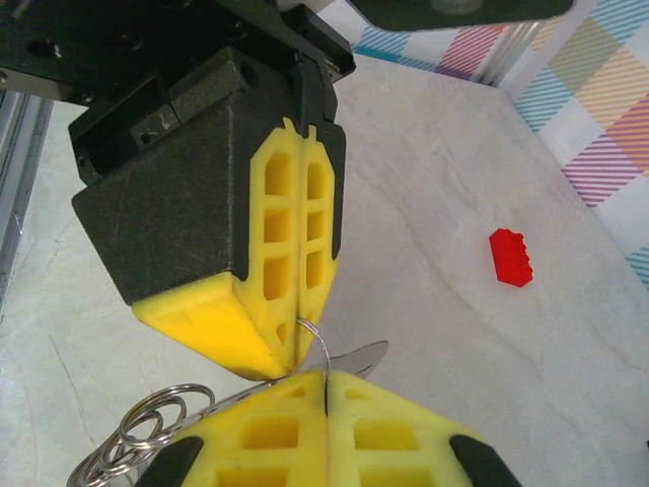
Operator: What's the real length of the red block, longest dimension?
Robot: 69 mm
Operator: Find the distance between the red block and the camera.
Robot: 439 mm
